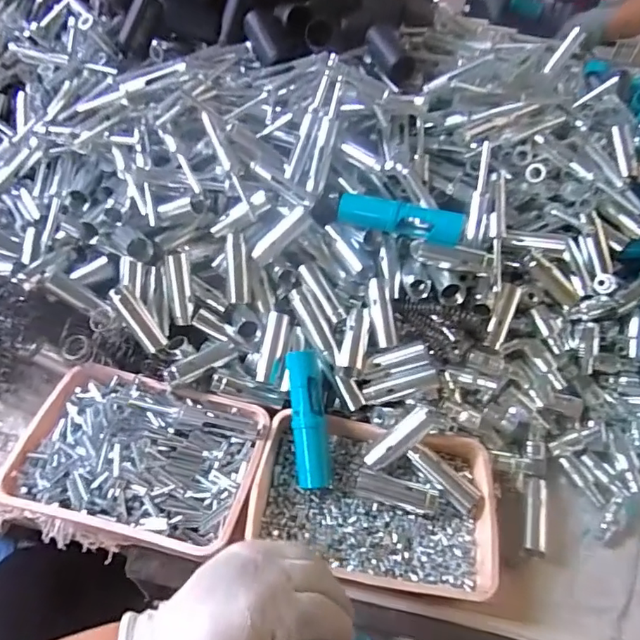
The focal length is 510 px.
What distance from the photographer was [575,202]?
53.4 centimetres

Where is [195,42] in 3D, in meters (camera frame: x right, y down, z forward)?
(-0.145, -0.324, 0.601)

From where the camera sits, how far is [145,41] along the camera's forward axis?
1.899ft

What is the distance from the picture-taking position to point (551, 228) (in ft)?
1.836

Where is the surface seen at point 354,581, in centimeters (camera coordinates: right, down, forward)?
(2.8, 21.3, 41.9)

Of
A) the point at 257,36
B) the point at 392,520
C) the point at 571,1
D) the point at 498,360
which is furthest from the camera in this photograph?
the point at 571,1

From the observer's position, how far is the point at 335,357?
19.27 inches

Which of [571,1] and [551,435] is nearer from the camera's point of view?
[551,435]

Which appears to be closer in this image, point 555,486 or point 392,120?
point 555,486

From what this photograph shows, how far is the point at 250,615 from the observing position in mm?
268

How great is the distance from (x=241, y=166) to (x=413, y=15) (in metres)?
0.332

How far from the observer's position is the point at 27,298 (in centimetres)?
51.5

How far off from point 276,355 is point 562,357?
0.294 m

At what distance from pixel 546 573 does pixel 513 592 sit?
0.126ft

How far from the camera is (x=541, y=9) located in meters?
1.256

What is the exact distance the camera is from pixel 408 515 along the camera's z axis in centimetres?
45.0

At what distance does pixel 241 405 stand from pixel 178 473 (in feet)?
0.268

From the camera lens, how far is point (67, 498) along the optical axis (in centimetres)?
41.9

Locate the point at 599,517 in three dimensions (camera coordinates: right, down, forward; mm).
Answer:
(259, 184, 477)

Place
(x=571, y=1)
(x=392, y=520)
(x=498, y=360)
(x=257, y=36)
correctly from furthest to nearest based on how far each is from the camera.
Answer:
(x=571, y=1), (x=257, y=36), (x=498, y=360), (x=392, y=520)

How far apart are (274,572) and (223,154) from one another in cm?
39.4

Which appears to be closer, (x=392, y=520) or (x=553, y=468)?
(x=392, y=520)

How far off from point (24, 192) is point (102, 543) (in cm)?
39.2
